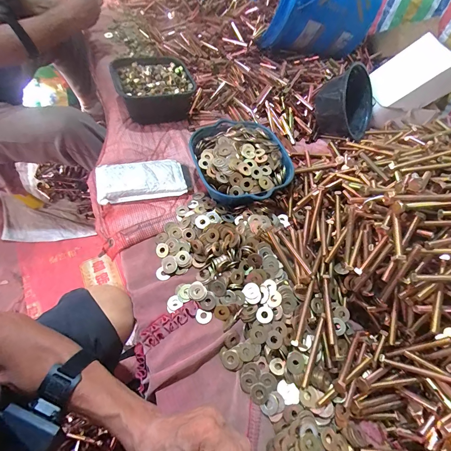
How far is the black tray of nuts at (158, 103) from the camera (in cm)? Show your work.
Edges: (113, 85), (196, 85)
Actual size ≈ 19.3 cm
Apparent size = 196 - 113 = 83 px
Focal length ≈ 280 px
Distance = focal length × actual size / apparent size = 280 × 19.3 / 83 = 65.1 cm
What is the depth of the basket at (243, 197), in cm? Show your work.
Edges: (221, 119), (261, 200)
Actual size ≈ 18.1 cm
Apparent size = √((261 - 221)² + (200 - 119)²) = 90 px
Distance = focal length × actual size / apparent size = 280 × 18.1 / 90 = 56.3 cm
